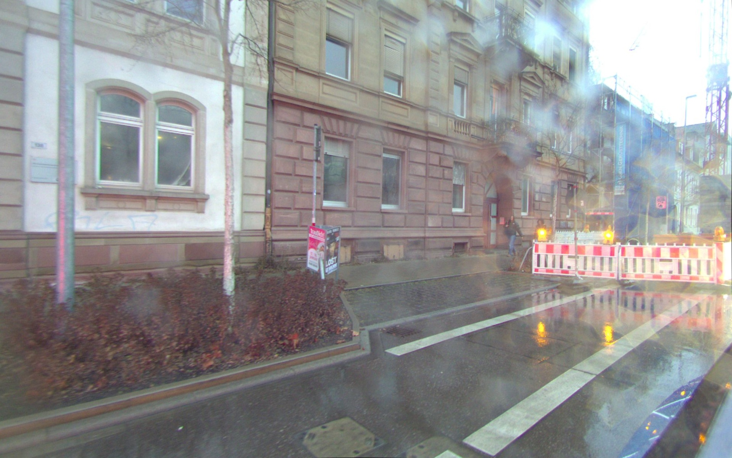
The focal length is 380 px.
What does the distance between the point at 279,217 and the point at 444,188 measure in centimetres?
678

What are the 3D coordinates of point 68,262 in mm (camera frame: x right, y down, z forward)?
(-5486, 686, 7082)

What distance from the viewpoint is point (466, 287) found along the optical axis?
8.69 metres

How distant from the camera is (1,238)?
647cm

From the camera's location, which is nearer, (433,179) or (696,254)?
(696,254)

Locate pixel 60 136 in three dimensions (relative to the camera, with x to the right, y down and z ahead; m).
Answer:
(-5.58, -1.58, 7.04)

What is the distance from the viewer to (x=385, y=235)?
12143mm

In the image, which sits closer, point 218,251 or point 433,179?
point 218,251

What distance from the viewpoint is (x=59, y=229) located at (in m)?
7.07

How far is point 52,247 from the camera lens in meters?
6.94

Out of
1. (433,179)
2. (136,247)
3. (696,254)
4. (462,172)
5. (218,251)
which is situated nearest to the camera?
(136,247)

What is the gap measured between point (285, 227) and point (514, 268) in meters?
6.99

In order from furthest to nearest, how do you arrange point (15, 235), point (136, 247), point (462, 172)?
point (462, 172)
point (136, 247)
point (15, 235)

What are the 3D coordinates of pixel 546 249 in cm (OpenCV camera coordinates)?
(541, 71, 1105)

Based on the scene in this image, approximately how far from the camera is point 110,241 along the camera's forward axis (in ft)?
24.7

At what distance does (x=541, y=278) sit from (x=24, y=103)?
40.1 feet

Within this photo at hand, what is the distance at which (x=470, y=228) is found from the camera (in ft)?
49.6

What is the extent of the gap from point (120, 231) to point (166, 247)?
0.91 metres

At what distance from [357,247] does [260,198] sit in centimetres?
338

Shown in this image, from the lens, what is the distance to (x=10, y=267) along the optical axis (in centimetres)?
655

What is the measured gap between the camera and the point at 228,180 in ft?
29.8

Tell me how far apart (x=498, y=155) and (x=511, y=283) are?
25.0 feet

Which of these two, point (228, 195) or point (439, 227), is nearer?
point (228, 195)
